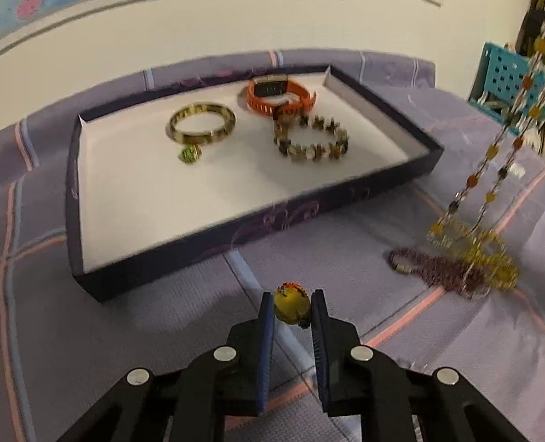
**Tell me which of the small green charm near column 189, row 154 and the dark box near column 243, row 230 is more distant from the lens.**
the small green charm

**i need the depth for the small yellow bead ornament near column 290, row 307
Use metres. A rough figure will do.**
Depth: 0.12 metres.

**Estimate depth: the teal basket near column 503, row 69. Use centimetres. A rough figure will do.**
54 centimetres.

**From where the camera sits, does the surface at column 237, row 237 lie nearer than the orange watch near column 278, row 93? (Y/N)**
Y

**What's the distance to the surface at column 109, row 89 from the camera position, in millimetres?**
The depth is 261 millimetres.

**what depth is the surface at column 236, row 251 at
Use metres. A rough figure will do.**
0.17 metres.

